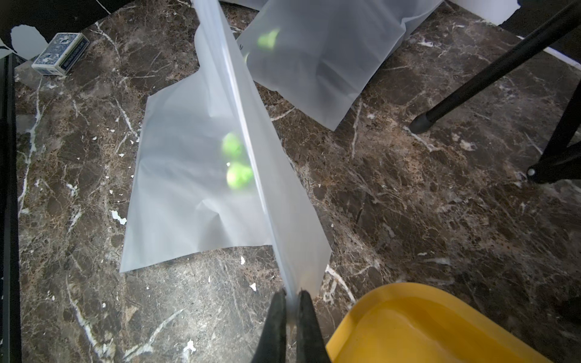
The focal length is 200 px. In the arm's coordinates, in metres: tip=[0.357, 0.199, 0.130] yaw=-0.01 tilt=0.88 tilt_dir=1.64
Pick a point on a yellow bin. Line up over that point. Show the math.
Yellow bin: pixel (408, 322)
Spot straight below the gripper: (300, 292)
Gap right in the image ≈ 0.095 m
Gap up in the image ≈ -0.021 m
Image right, in the arm's axes = (cos(yaw), sin(yaw)) = (cos(-0.01), sin(-0.01)) = (1.000, -0.010)
Image up, in the arm's axes = (-sin(yaw), cos(yaw)) = (0.010, 1.000)
Move = gap right × image right + gap up × image up = 0.095 × (1.000, -0.010) + (-0.021) × (0.010, 1.000) = (0.095, -0.022) m
New position = tip + move = (0.357, 0.199) + (0.095, -0.022) = (0.452, 0.177) m
Length of the move = √(0.095² + (-0.022)²) = 0.098 m
Lined up before the move (within 0.02 m)? 0.098 ≥ 0.02, so no
